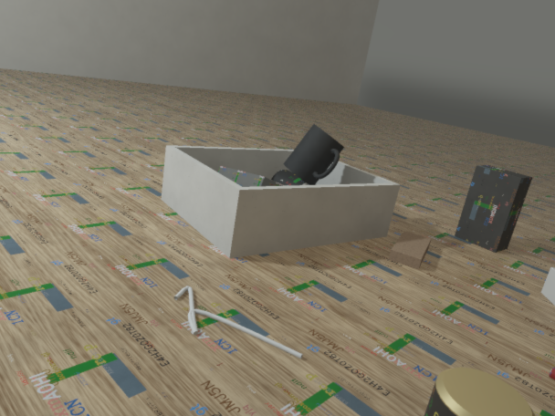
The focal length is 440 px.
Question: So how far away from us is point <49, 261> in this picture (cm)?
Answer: 62.4 centimetres

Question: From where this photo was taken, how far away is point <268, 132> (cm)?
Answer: 215.8 centimetres

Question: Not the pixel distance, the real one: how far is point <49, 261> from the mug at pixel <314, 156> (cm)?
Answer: 53.6 centimetres

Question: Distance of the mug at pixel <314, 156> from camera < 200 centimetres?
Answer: yes

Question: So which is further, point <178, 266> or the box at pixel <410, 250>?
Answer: the box at pixel <410, 250>

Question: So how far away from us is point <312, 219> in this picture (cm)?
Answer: 81.5 centimetres

